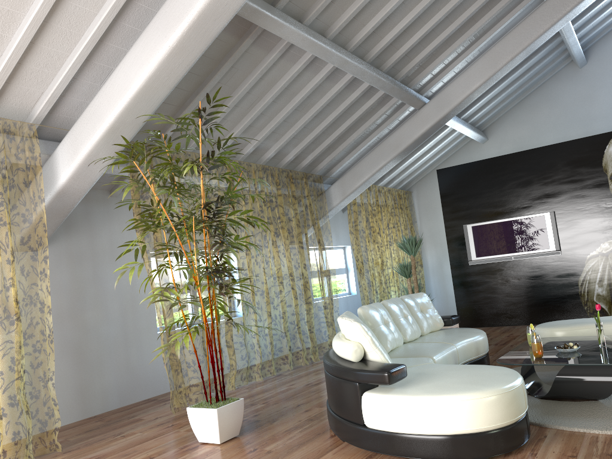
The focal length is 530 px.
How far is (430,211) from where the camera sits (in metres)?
10.5

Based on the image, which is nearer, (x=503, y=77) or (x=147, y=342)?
(x=147, y=342)

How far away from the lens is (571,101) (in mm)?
9155

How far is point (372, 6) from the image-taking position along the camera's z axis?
5.29 meters

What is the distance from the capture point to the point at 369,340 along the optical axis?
3.44m

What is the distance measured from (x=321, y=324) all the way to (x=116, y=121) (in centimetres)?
854

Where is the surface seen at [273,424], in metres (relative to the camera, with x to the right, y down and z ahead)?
(-0.25, 1.52, 4.13)

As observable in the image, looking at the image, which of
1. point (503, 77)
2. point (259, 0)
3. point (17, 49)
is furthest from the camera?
point (503, 77)

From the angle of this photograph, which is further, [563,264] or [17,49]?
[563,264]

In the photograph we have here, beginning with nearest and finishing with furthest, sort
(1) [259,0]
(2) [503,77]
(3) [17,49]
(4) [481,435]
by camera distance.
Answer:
1. (4) [481,435]
2. (3) [17,49]
3. (1) [259,0]
4. (2) [503,77]

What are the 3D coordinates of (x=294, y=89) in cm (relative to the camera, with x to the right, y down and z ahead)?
(-12, -155, 586)

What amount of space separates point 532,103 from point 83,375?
8.43m

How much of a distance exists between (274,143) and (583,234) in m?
4.59

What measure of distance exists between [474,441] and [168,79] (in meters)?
3.13

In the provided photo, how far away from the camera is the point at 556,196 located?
7.75 metres

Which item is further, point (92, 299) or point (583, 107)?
point (583, 107)

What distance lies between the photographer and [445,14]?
595cm

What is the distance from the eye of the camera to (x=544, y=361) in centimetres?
377

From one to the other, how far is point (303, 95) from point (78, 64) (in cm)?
257

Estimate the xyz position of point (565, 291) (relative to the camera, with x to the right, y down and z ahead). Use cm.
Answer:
(375, 90, 766)

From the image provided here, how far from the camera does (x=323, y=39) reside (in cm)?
510

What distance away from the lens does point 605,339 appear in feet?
14.2

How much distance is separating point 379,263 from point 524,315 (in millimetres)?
11408
